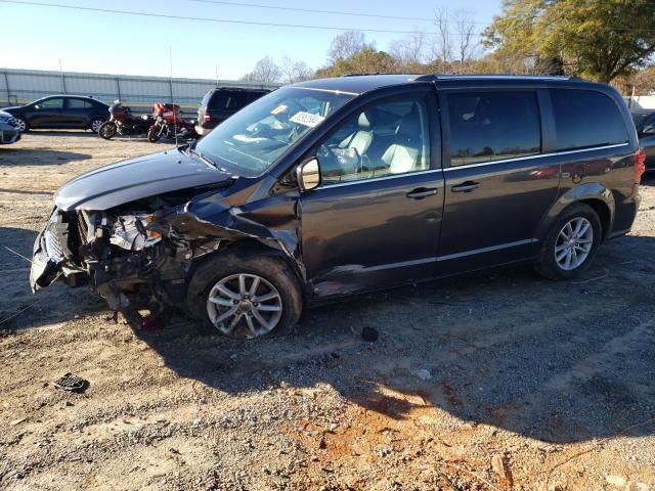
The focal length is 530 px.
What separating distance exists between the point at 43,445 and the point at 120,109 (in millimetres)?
18496

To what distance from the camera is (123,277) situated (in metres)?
3.60

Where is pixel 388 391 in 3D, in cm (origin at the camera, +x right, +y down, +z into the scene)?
(40, 95, 349)

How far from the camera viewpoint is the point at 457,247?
14.8 feet

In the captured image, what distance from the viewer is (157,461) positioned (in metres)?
2.80

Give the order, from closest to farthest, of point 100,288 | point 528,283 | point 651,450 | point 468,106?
1. point 651,450
2. point 100,288
3. point 468,106
4. point 528,283

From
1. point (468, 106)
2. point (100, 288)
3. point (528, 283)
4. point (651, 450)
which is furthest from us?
point (528, 283)

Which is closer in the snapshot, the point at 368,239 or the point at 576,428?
the point at 576,428

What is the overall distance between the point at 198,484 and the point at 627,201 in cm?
499

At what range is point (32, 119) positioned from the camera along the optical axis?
1994 cm

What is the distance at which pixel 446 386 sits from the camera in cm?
356

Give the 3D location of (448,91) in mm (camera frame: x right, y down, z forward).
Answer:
(993, -1261, 4363)

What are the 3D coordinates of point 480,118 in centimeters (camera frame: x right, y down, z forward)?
(129, -108, 451)

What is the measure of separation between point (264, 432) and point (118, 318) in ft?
6.12

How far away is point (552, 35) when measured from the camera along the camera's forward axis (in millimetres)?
27297

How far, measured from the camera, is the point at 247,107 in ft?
16.9

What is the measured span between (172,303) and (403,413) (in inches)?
70.8

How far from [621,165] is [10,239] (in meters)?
6.75

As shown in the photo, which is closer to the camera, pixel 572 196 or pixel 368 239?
pixel 368 239

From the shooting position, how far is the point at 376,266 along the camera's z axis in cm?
420

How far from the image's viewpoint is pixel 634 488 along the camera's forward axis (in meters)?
2.73

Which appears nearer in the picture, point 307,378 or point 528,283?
point 307,378

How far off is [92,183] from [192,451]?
7.48 ft
